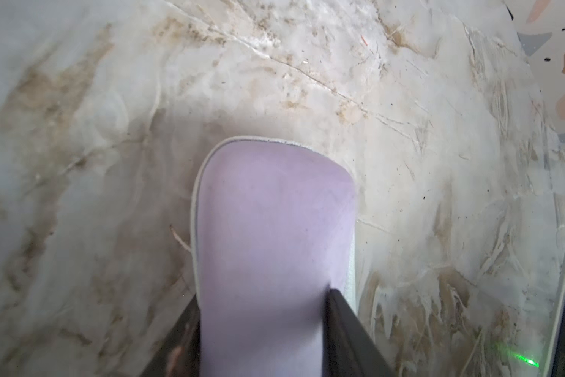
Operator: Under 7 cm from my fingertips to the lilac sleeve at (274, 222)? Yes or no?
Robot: Yes.
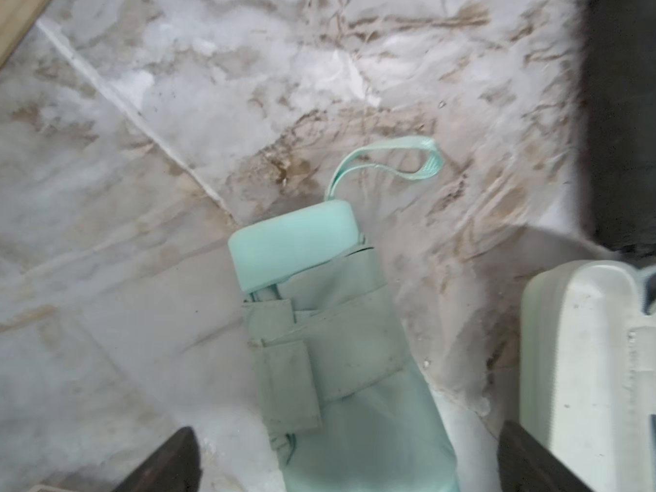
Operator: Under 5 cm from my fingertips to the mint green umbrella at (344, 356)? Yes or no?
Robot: Yes.
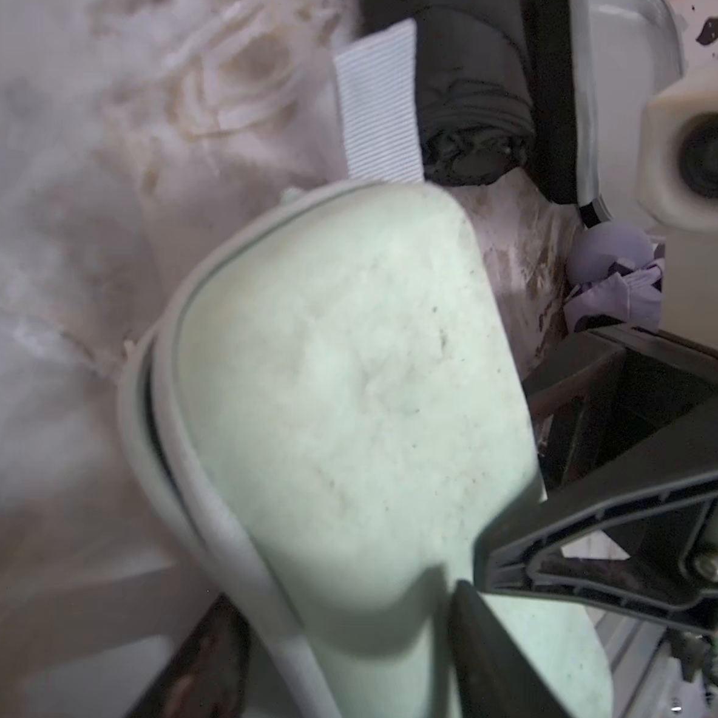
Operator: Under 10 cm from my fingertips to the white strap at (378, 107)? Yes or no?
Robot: No.
